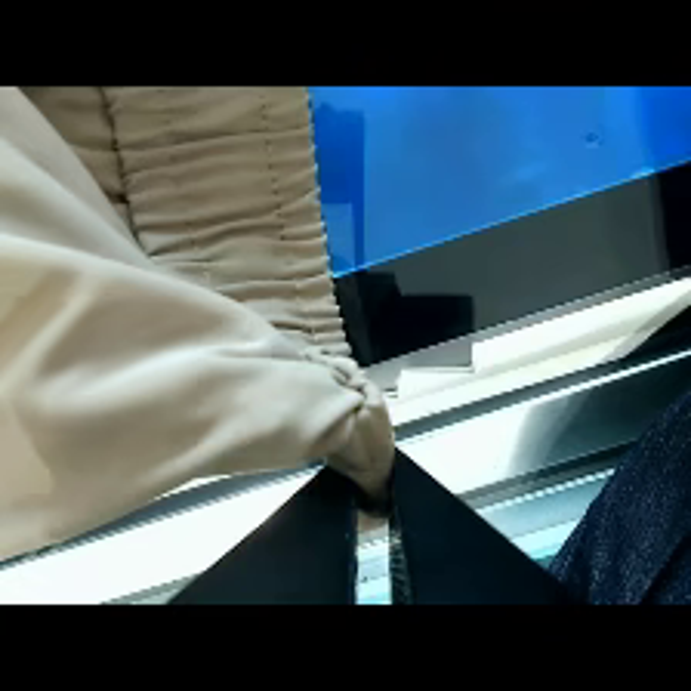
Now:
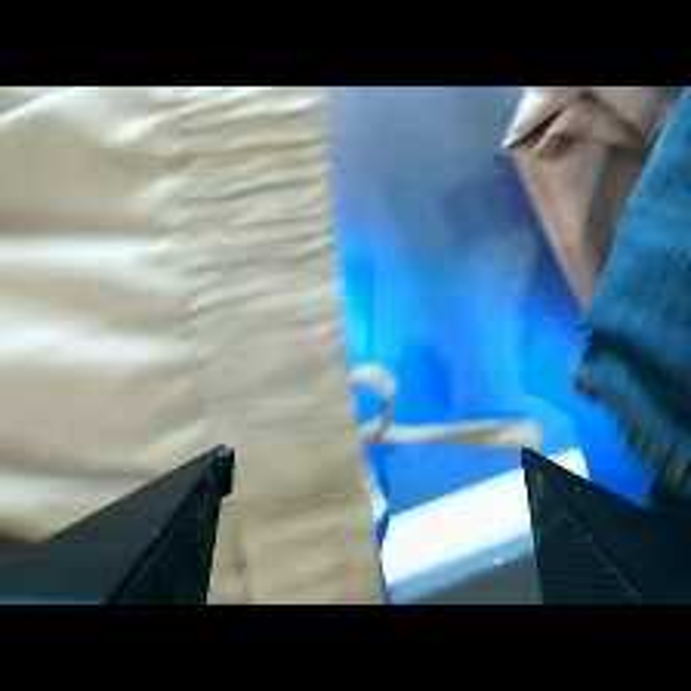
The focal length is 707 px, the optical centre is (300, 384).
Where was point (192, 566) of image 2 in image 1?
on the gripper
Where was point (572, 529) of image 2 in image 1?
on the gripper
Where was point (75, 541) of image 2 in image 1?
on the gripper
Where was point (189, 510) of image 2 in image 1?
on the gripper
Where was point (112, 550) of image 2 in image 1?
on the gripper
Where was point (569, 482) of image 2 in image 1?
on the gripper
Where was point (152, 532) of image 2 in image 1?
on the gripper
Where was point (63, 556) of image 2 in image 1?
on the gripper
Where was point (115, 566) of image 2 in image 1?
on the gripper
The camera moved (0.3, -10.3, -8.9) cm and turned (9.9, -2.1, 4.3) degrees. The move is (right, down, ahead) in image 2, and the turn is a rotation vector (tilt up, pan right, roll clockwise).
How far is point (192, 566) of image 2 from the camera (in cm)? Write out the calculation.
Match in image 1: it moves with the camera, so can't triangulate
Depth by eye ~ 14.4 cm
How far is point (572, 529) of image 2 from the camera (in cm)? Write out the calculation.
Match in image 1: it moves with the camera, so can't triangulate
Depth by eye ~ 13.4 cm
